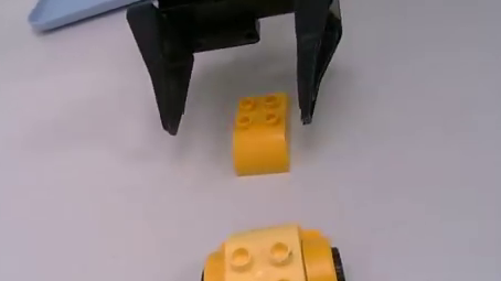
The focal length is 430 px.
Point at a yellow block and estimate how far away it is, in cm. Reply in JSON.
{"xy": [259, 139], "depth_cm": 24.8}
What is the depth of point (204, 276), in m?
0.184
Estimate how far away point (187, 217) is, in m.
0.252
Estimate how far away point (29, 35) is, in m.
0.523
